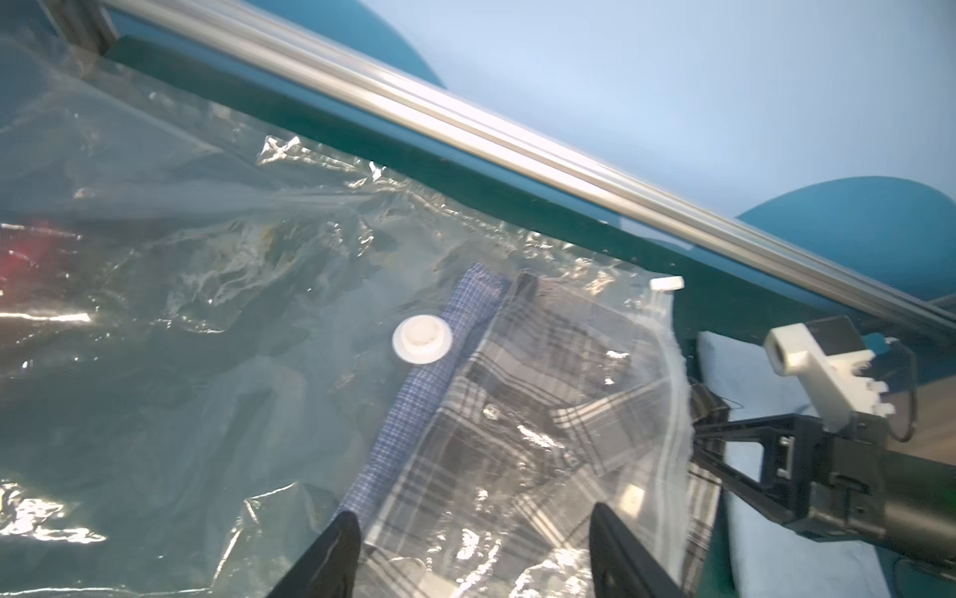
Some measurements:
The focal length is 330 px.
Should you shift left or right to be lined up with the round white valve? Answer in a sentence. To center on the round white valve, the arm must translate left.
What distance along the pointing axis separates the jaws from the round white valve? A rough figure will do. Answer in a sentence. Ignoring sideways offset, the round white valve is ahead of the fingertips along the approach axis by 155 millimetres.
